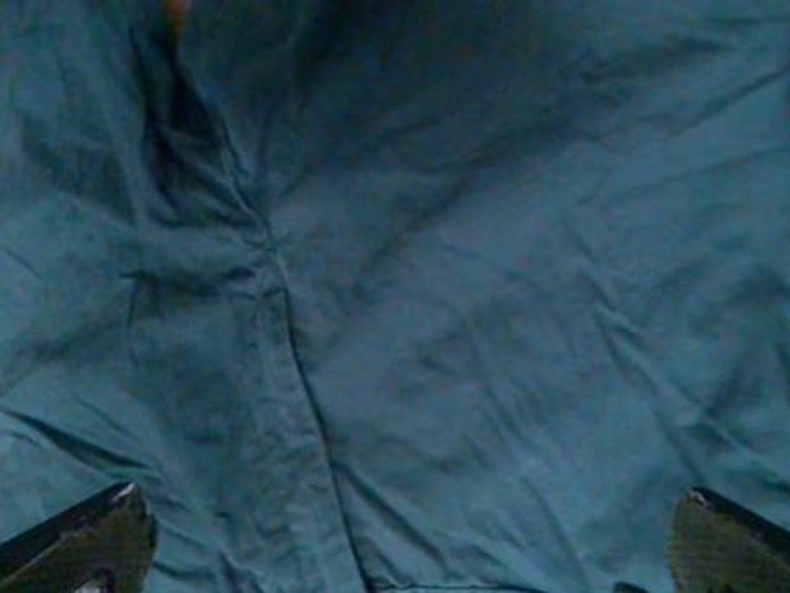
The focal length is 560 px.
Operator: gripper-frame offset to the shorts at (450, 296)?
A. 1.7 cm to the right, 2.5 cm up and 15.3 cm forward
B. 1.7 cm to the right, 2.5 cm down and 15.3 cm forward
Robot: B
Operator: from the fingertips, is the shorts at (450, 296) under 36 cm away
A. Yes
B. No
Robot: A
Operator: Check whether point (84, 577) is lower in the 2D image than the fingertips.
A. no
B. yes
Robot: B
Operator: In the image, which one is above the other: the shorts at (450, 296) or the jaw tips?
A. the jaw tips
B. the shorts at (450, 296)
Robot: B
